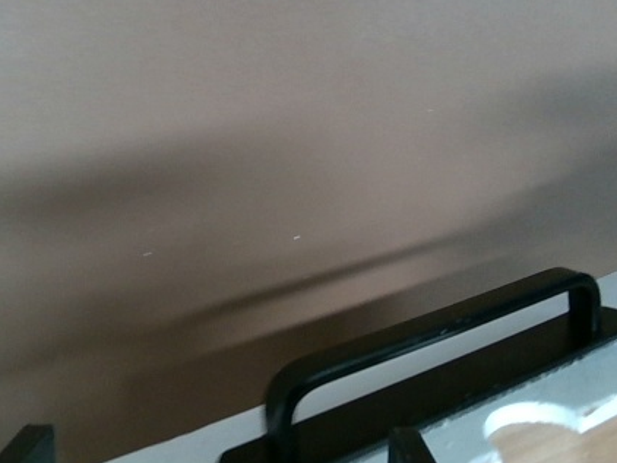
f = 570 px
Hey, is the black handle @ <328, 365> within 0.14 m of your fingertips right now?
yep
